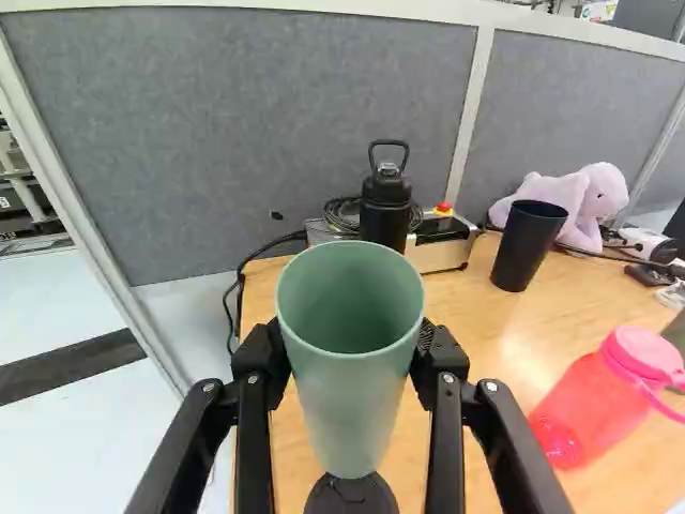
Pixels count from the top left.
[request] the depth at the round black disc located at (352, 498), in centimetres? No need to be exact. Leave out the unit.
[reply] 25
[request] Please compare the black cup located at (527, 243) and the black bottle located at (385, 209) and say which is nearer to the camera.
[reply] black bottle
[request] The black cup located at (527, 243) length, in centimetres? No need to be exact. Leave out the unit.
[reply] 18
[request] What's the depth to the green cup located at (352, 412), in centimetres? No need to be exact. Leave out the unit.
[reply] 13
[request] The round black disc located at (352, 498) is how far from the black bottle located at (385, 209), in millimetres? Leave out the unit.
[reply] 324
